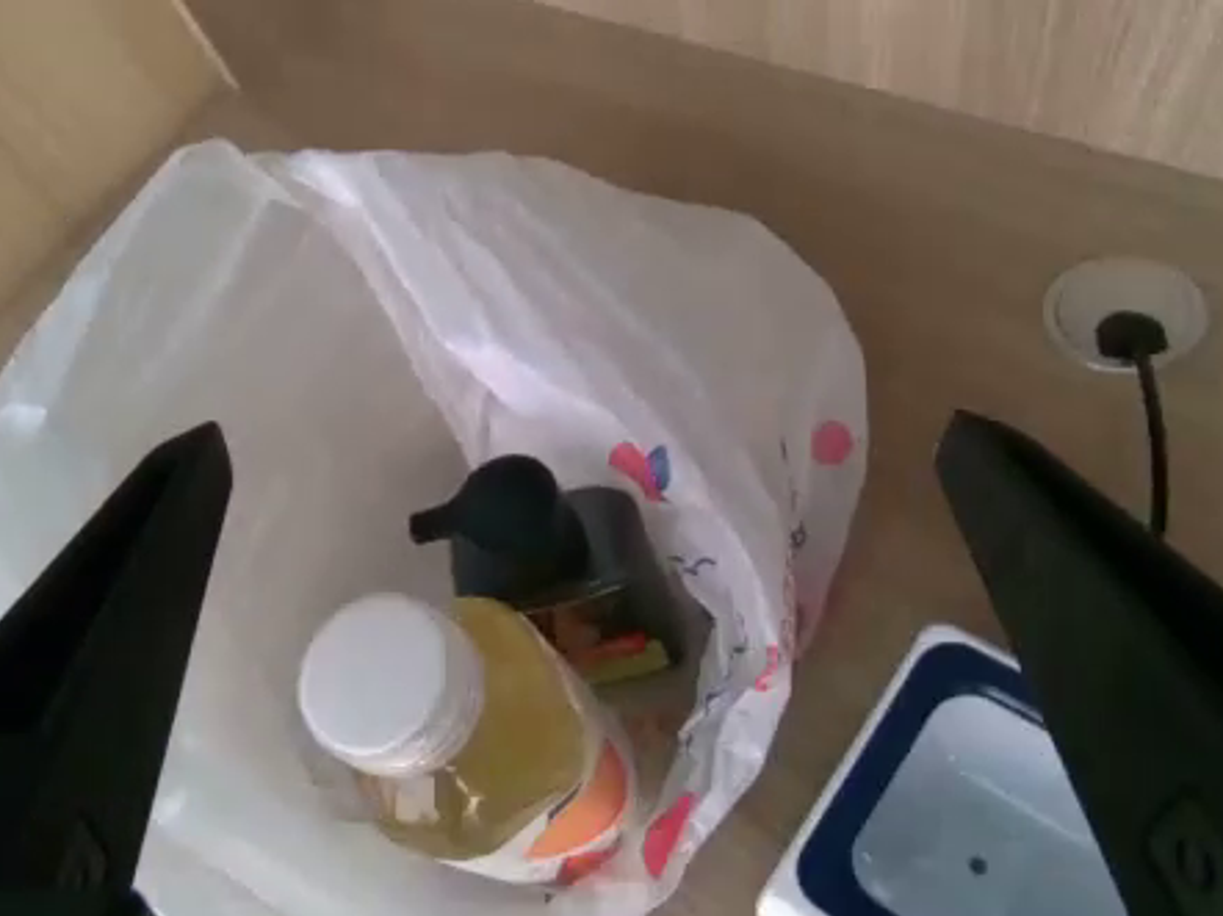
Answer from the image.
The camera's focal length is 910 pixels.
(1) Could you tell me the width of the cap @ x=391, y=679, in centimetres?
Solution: 4.2 centimetres
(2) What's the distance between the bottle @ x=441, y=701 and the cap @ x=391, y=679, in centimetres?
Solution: 1.3 centimetres
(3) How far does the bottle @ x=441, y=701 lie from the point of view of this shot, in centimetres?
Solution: 19.5 centimetres
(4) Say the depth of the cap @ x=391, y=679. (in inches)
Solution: 7.8 inches
